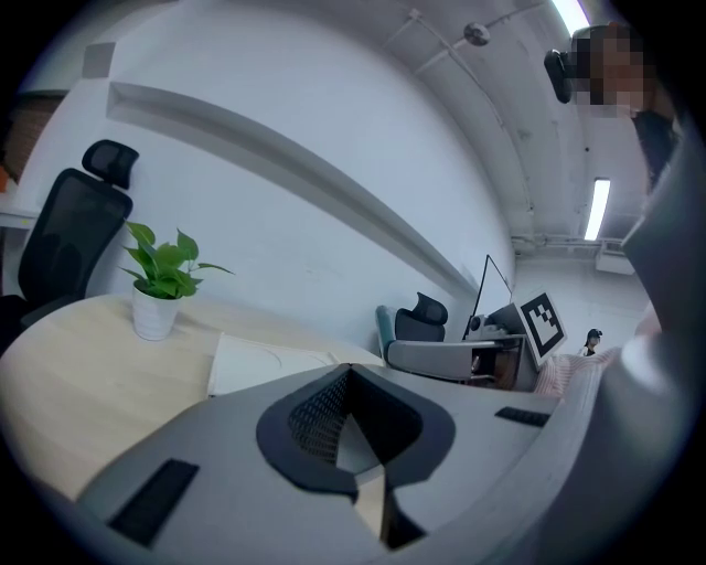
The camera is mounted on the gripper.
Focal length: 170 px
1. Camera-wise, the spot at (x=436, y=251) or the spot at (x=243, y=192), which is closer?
spot at (x=243, y=192)
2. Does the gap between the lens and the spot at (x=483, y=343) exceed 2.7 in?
Yes.
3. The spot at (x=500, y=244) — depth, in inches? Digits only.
80.1
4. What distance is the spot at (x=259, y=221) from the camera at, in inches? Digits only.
27.0
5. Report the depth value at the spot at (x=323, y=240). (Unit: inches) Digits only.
33.5
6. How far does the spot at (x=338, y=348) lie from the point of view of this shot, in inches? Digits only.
26.6
